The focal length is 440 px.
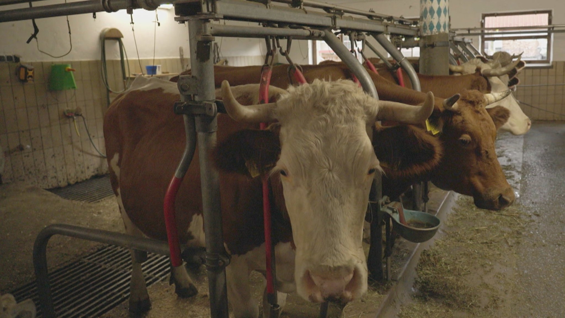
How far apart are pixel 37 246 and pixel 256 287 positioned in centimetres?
159

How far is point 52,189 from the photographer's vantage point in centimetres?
573

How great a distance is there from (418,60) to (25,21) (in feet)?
15.8

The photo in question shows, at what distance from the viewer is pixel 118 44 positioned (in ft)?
21.6

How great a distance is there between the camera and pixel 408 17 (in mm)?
11031

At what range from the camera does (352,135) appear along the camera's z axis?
4.86 ft

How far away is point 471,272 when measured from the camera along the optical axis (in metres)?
3.33

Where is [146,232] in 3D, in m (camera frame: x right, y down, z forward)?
(-0.80, 0.44, 2.58)

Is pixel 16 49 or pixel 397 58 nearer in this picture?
pixel 397 58

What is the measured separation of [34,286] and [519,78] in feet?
35.3

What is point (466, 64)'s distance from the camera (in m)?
5.30

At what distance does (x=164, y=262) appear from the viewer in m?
3.72

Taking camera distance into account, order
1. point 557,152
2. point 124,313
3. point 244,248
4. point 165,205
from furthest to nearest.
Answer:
point 557,152 → point 124,313 → point 244,248 → point 165,205

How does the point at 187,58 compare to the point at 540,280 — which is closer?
the point at 540,280

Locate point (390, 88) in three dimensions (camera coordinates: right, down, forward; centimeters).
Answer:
(67, -44, 271)

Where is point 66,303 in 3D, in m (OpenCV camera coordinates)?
(-1.49, 1.00, 3.01)

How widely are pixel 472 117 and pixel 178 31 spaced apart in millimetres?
6190

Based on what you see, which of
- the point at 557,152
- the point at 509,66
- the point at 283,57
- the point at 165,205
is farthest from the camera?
the point at 283,57

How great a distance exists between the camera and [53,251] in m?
3.80

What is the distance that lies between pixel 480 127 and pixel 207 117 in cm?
201

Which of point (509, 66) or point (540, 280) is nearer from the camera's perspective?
point (540, 280)

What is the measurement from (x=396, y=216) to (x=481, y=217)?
2.72 metres

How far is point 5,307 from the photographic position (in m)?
2.04
